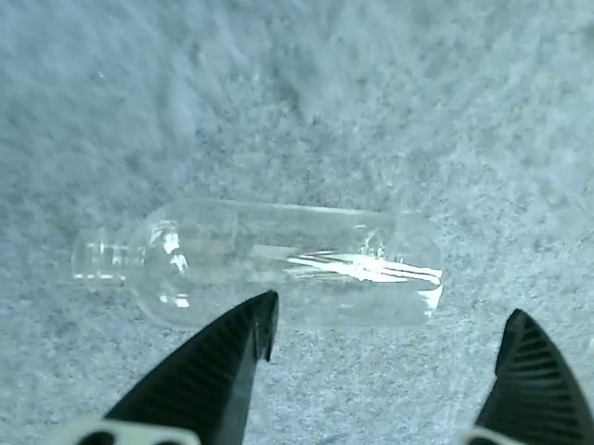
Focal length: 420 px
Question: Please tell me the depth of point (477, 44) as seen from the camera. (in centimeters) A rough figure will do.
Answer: 13 cm.

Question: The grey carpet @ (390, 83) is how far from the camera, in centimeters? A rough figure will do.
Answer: 13 cm.

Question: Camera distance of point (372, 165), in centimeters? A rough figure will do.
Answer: 14 cm.

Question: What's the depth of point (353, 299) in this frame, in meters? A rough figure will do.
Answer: 0.18 m.

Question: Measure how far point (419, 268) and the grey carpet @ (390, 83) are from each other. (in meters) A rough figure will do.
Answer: 0.08 m.

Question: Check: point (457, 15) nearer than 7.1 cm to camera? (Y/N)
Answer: N.

